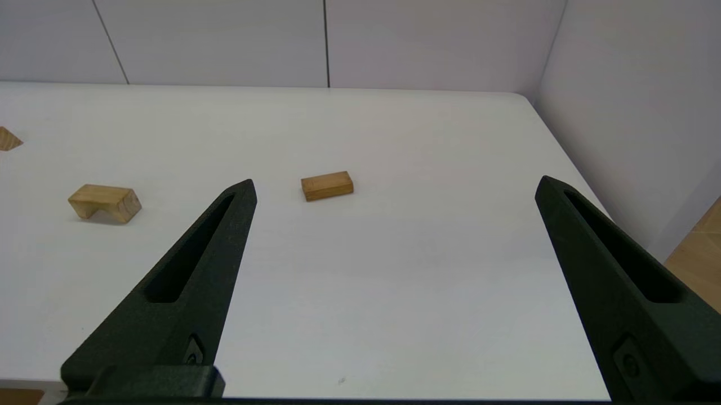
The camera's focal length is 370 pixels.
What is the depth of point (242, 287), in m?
0.355
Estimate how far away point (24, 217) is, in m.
0.423
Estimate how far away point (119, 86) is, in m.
0.708
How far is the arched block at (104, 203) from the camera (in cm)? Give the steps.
True span ~ 8.3 cm
Edge pixels: (68, 200), (141, 207)
Apparent span = sqrt((141 - 68)**2 + (207 - 200)**2) = 73 px
Distance from the camera = focal length * true span / apparent span = 370 * 8.3 / 73 = 42.1 cm
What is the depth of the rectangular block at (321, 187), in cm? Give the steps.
True span ~ 6.2 cm
Edge pixels: (302, 191), (352, 181)
Apparent span = sqrt((352 - 302)**2 + (191 - 181)**2) = 51 px
Distance from the camera = focal length * true span / apparent span = 370 * 6.2 / 51 = 45.0 cm
